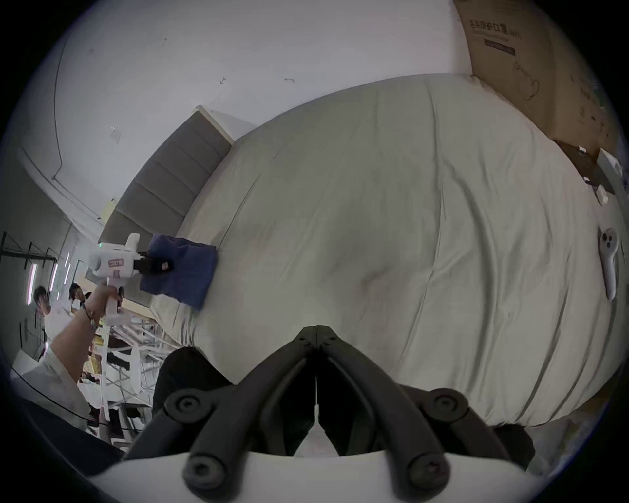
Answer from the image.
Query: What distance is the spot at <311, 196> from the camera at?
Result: About 0.377 meters
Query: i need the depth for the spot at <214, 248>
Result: About 0.451 meters
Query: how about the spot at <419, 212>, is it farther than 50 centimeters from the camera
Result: No
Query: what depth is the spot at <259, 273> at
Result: About 0.344 meters
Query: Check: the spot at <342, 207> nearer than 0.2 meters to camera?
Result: No
